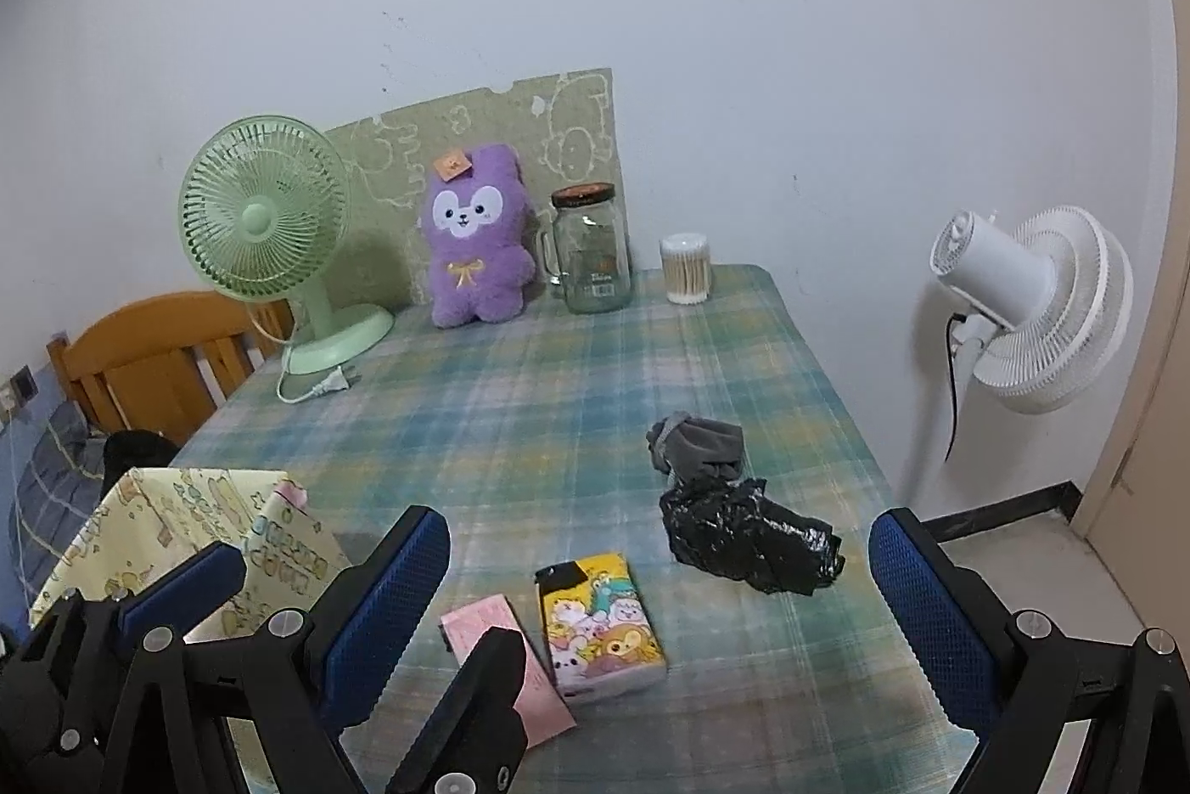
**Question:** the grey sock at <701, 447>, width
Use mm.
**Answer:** Around 61 mm across.

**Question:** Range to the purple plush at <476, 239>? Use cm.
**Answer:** It's 57.2 cm away.

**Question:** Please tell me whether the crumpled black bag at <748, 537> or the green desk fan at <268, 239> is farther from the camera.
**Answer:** The green desk fan is the more distant one.

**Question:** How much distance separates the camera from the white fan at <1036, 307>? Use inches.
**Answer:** Roughly 20.6 in.

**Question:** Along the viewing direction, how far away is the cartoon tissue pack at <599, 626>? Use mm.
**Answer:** That's 226 mm.

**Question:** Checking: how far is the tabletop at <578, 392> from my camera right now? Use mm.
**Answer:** Roughly 455 mm from the viewpoint.

